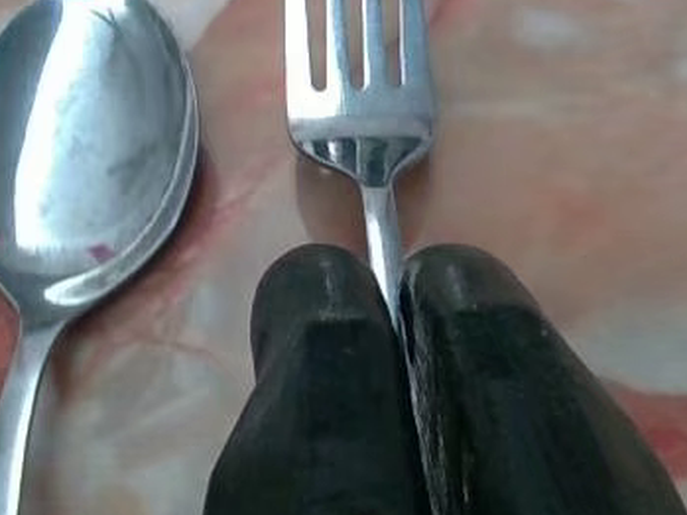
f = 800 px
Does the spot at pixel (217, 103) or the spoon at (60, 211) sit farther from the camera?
the spot at pixel (217, 103)
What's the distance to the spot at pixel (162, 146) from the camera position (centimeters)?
11.6 centimeters
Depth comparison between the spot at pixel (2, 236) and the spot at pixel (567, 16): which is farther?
the spot at pixel (567, 16)
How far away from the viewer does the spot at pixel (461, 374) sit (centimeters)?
7.5 centimeters
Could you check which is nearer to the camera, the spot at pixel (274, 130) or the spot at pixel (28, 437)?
the spot at pixel (28, 437)
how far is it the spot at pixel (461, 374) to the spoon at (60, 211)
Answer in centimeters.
6.3 centimeters
